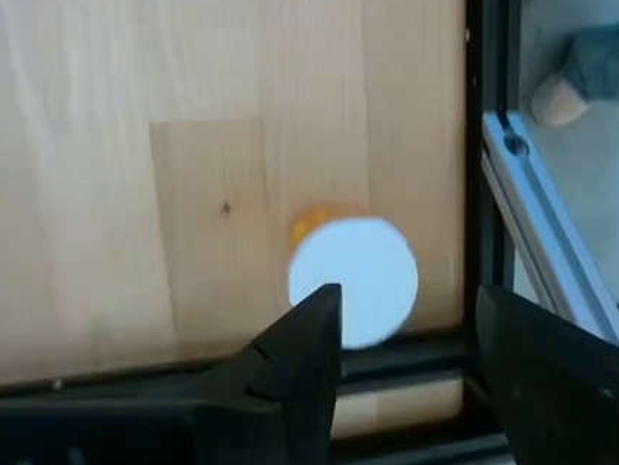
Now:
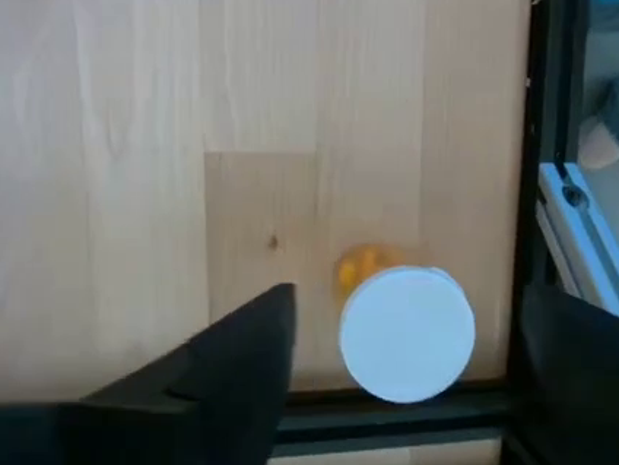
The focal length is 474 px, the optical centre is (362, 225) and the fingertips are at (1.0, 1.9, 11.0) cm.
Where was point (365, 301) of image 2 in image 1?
[311, 253]
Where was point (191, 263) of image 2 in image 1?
[146, 236]
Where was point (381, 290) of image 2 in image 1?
[326, 241]
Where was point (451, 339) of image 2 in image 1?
[394, 283]
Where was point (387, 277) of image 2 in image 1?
[330, 228]
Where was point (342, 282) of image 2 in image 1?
[294, 239]
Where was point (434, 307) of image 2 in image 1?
[374, 255]
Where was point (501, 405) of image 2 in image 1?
[459, 351]
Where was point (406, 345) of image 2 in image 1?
[352, 292]
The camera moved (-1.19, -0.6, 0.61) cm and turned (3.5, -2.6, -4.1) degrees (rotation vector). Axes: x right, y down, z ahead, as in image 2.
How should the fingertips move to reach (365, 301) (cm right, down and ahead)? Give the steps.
Same point in image 1: (311, 253)
Lens distortion: small
Corrected for the turn = (311, 253) rotated by (-3.5, 2.6, 4.1) degrees = (330, 279)
Parallax in x = 330 − 365 = -35 px
Pixels from centre = 330 − 362 = -32 px
Depth = (focal length × move right − pixels from centre × move ahead) ÷ parallax = (474 × (-1.19) − (-32) × 0.61) ÷ (-35) = (-564.06 − (-19.52)) ÷ (-35) = -544.54 ÷ (-35) = 15.6 cm
Right of the camera = (x − centre x) × depth ÷ focal length = (365 − 362) × 15.6 ÷ 474 = 0.1 cm
Down from the camera = (y − centre y) × depth ÷ focal length = (301 − 225) × 15.6 ÷ 474 = 2.5 cm
From the fingertips = (right, down, depth) − fingertips = (0.1, 2.5, 15.6) − (1.0, 1.9, 11.0) = (-0.9, 0.6, 4.6) cm
Is that point where the fingertips would close? no
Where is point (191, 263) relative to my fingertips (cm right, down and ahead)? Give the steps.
Same point in image 1: (146, 236)
Lens distortion: small
Corrected for the turn = (146, 236) rotated by (-3.5, 2.6, 4.1) degrees = (170, 250)
Parallax in x = 170 − 191 = -21 px
Pixels from centre = 170 − 362 = -192 px
Depth = (focal length × move right − pixels from centre × move ahead) ÷ parallax = (474 × (-1.19) − (-192) × 0.61) ÷ (-21) = (-564.06 − (-117.12)) ÷ (-21) = -446.94 ÷ (-21) = 21.3 cm
Right of the camera = (x − centre x) × depth ÷ focal length = (191 − 362) × 21.3 ÷ 474 = -7.7 cm
Down from the camera = (y − centre y) × depth ÷ focal length = (263 − 225) × 21.3 ÷ 474 = 1.7 cm
From the fingertips = (right, down, depth) − fingertips = (-7.7, 1.7, 21.3) − (1.0, 1.9, 11.0) = (-8.7, -0.2, 10.3) cm
Is that point where the fingertips would close? no
